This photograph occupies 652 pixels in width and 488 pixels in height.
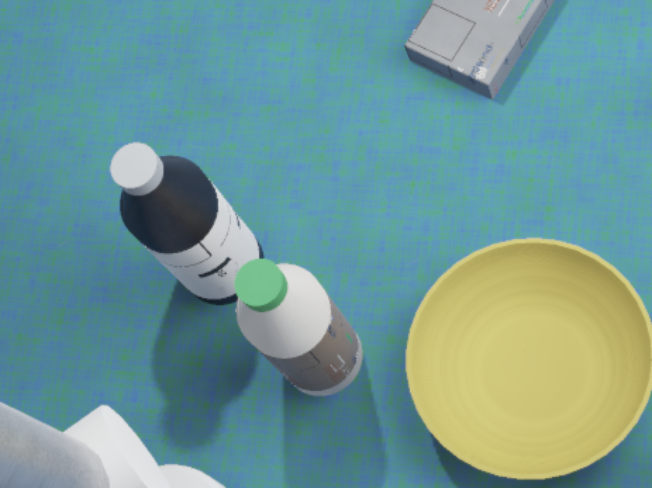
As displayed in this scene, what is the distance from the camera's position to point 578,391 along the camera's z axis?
3.292 feet

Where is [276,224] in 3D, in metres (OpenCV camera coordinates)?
(-0.036, -0.014, 1.098)

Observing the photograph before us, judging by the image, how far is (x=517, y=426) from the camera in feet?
3.295

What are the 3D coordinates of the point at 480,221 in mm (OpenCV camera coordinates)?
(110, -16, 1063)

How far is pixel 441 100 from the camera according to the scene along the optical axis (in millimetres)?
1101

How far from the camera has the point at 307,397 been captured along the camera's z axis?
41.29 inches

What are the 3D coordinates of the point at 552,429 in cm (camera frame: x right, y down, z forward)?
(15.1, 12.4, 99.8)

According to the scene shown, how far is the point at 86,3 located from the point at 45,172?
14.7 cm

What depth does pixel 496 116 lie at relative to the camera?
1.087m

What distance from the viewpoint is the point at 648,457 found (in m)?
0.983

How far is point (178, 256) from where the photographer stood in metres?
0.985

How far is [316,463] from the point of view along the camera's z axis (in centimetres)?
103.2

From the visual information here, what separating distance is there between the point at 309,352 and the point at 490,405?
0.467 ft

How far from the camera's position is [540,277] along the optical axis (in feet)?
3.355
